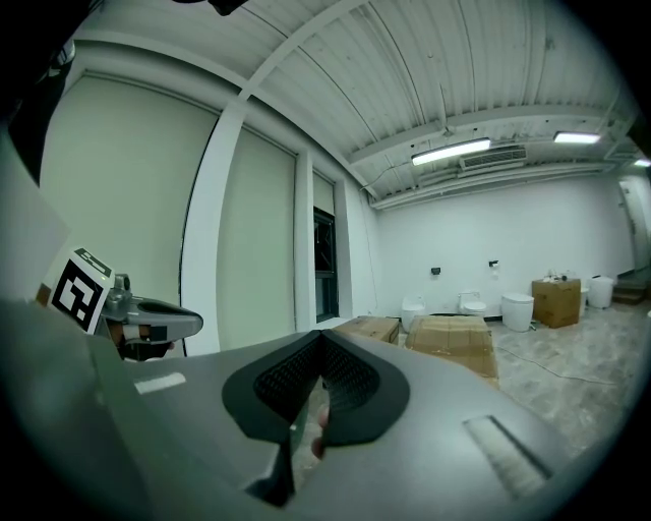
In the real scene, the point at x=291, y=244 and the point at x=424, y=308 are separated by 2.28 m, point to point.
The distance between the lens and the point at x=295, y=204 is 1.62 m.
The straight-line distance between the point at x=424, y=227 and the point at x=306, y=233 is 2.40 m.
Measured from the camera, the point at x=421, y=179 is 2.37 m away.
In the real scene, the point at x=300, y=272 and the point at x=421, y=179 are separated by 2.72 m, point to point.
